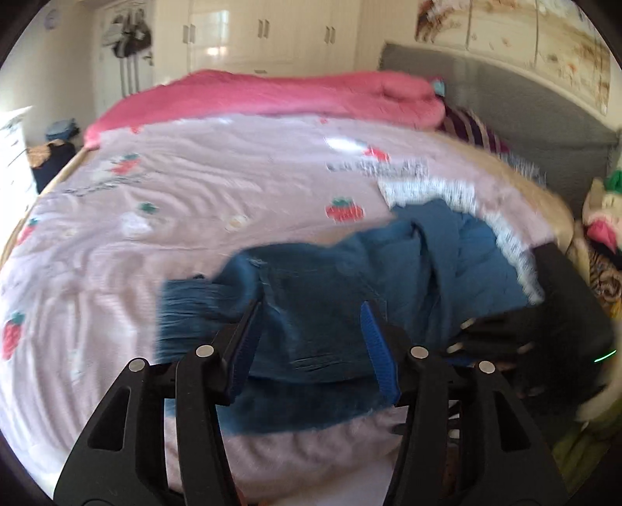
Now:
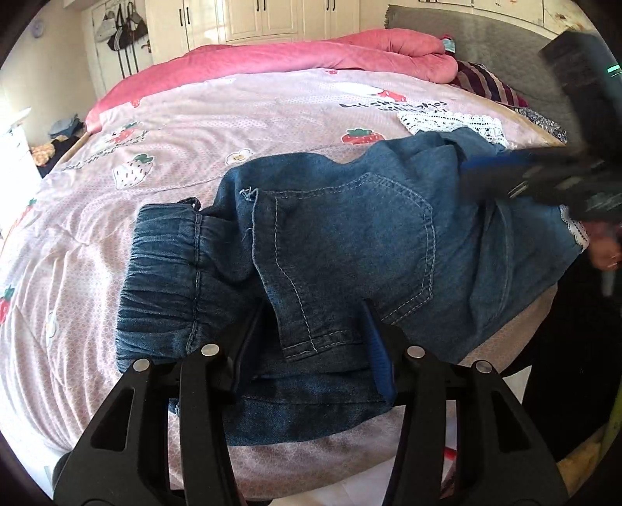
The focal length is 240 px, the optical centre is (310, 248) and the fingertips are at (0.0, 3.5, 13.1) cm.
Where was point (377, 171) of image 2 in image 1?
[352, 262]
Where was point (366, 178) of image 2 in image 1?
[344, 266]
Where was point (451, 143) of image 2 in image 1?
[417, 229]
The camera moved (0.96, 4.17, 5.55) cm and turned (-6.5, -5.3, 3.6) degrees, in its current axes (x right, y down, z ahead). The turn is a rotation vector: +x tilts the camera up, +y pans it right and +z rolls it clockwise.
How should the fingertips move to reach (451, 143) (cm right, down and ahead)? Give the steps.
Same point in image 1: (417, 229)
Lens distortion: too large to triangulate
Depth ≈ 17.7 cm
Right of the camera ≈ 13.0 cm
Down from the camera ≈ -9.6 cm
Offset = (right, down, depth) - fingertips = (13.0, -9.6, 17.7) - (0.0, 3.5, 13.1) = (13.0, -13.1, 4.6) cm
Between the fingers? no
